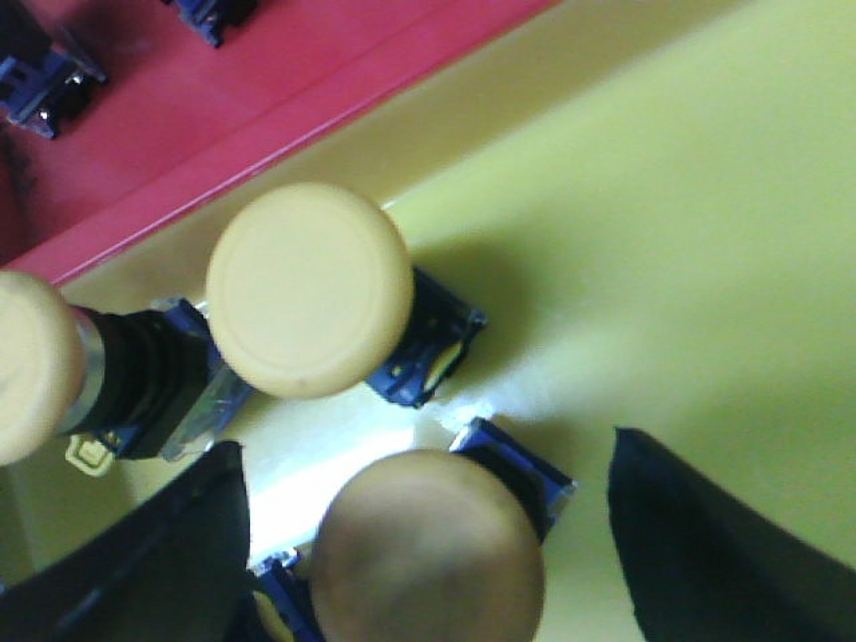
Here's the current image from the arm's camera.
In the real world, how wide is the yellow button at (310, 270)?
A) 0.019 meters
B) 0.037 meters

B) 0.037 meters

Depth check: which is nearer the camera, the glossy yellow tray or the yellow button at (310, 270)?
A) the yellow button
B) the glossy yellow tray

A) the yellow button

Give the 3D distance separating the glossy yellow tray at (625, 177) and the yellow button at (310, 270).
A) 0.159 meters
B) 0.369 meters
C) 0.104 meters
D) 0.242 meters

C) 0.104 meters

